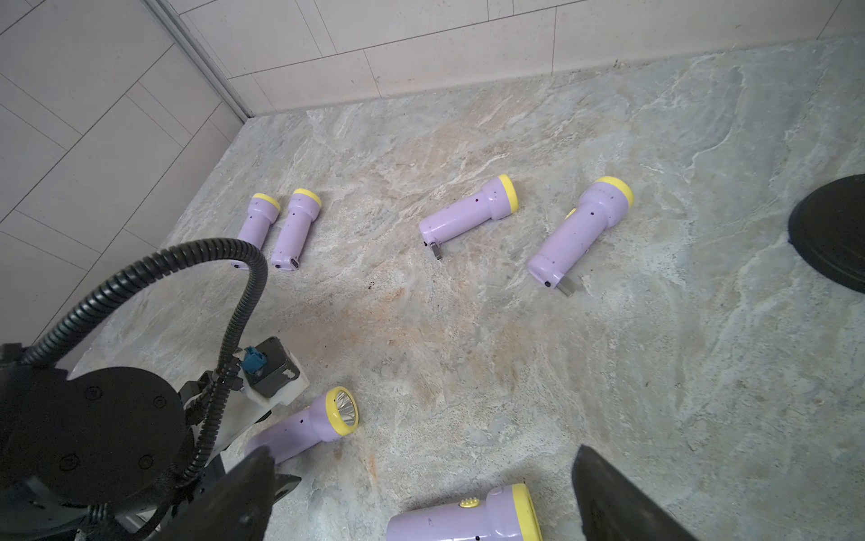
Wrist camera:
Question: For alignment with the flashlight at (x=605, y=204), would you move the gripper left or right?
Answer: right

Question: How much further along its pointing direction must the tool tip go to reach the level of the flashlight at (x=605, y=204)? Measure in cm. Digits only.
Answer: 25.4

